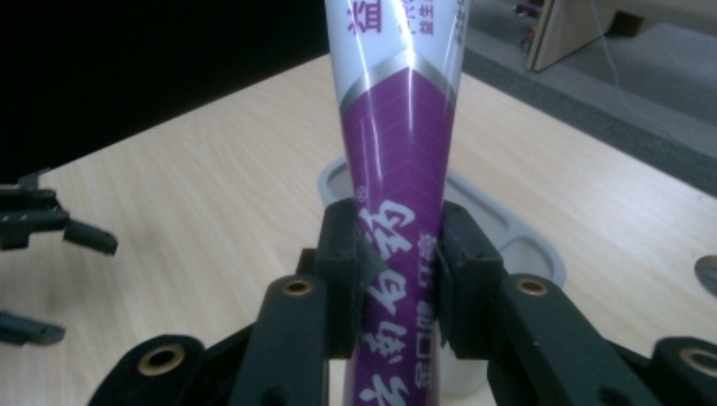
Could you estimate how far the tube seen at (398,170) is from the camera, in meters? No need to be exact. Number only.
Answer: 0.08
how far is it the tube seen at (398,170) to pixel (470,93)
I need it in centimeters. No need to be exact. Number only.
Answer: 45
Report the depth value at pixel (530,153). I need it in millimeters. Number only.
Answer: 407
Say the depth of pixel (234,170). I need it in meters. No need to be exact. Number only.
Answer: 0.42
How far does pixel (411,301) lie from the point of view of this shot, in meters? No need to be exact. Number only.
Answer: 0.08
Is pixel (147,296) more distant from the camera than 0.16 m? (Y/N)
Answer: Y
